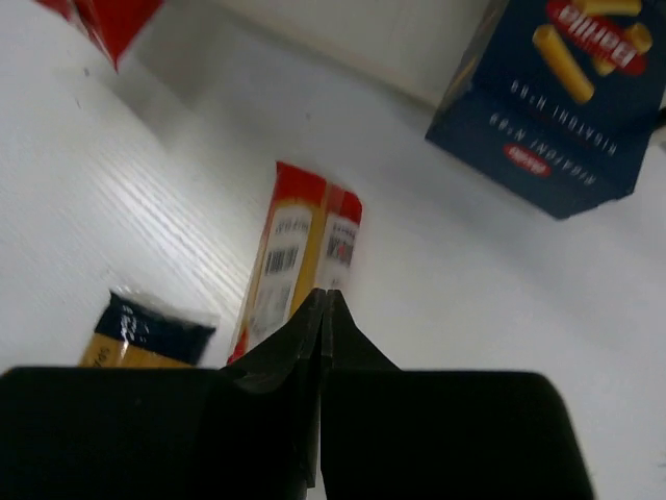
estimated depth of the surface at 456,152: 32.7 centimeters
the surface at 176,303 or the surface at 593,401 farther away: The surface at 593,401
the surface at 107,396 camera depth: 3.2 centimeters
